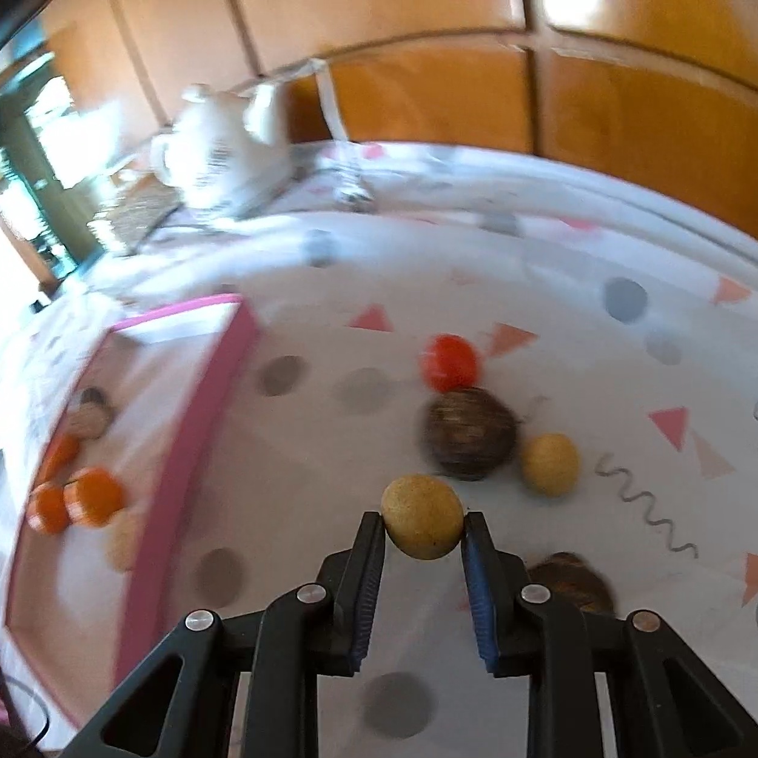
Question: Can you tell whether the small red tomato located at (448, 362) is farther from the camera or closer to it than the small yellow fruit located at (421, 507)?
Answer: farther

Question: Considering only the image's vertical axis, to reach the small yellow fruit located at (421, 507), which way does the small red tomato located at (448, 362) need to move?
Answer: down

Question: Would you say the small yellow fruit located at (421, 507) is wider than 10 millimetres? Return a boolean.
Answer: true

